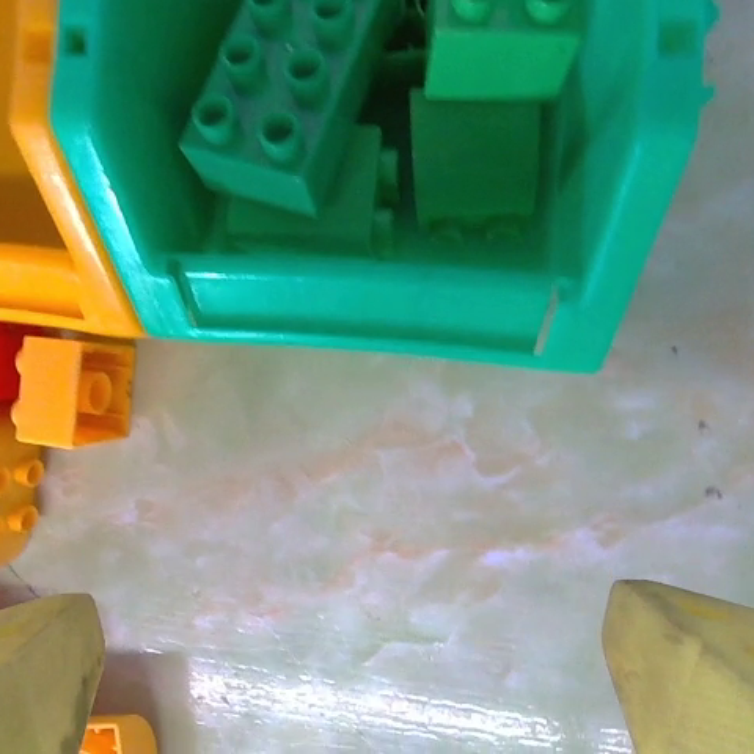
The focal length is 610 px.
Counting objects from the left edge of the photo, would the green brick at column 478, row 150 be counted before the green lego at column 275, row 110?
No
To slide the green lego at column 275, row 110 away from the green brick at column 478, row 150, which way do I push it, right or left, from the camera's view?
Left
